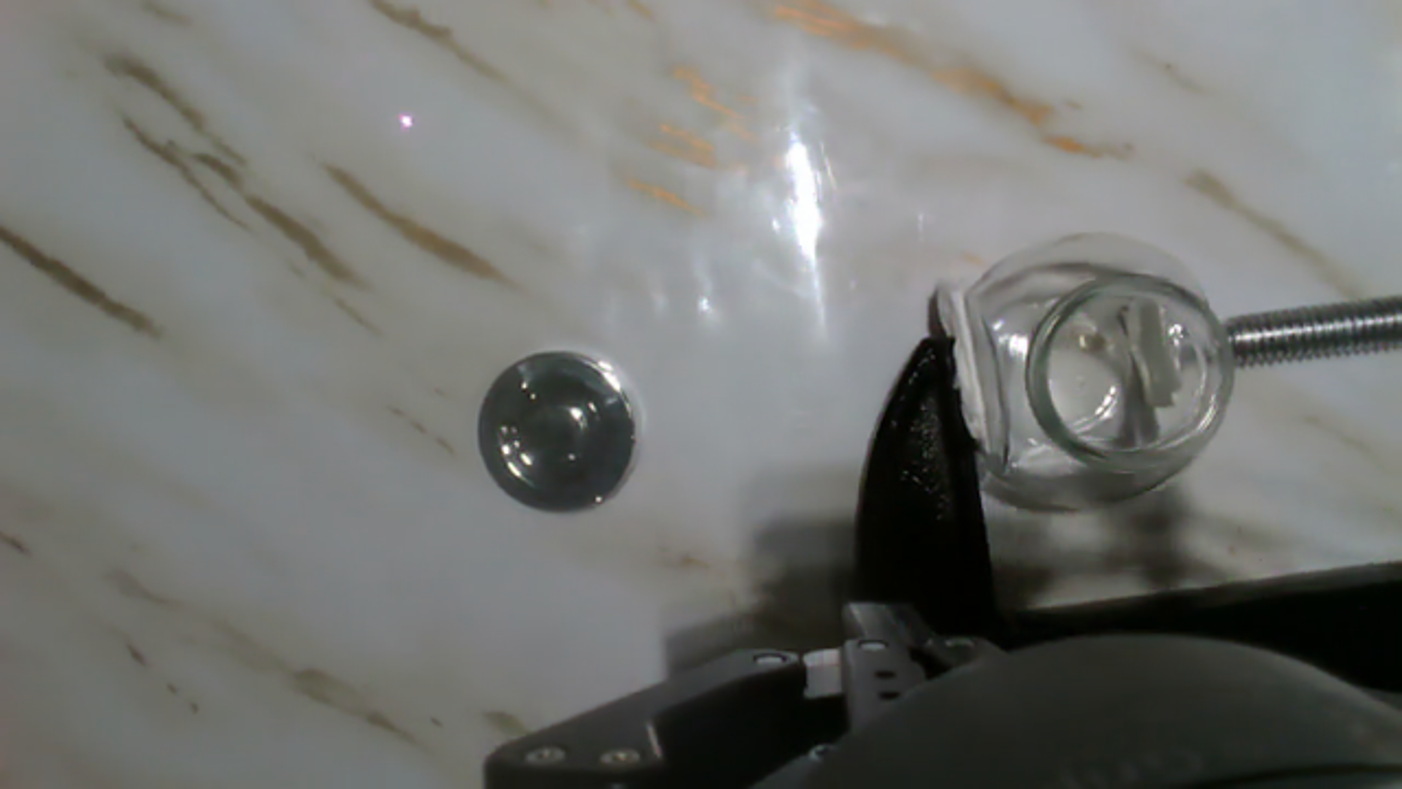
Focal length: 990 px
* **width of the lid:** 5.5 centimetres.
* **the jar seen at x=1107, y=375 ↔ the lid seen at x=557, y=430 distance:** 18.5 centimetres.
